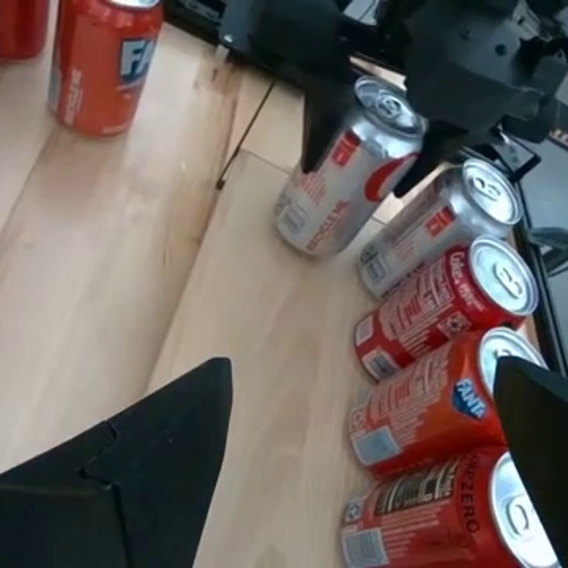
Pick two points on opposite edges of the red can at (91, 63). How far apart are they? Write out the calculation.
Real span ≈ 6.3 cm
Edge pixels: (54, 59), (146, 70)
Span in the image = √((146 − 54)² + (70 − 59)²) = 93 px
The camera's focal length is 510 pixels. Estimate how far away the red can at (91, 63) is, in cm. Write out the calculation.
Distance = focal length × real span ÷ span in the image = 510 × 6.3 ÷ 93 = 34.5 cm
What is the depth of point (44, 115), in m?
0.395
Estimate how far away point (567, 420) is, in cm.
7.9
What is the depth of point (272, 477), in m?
0.302
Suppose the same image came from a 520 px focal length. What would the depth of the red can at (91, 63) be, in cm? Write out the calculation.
Distance = focal length × real span ÷ span in the image = 520 × 6.3 ÷ 93 = 35.2 cm
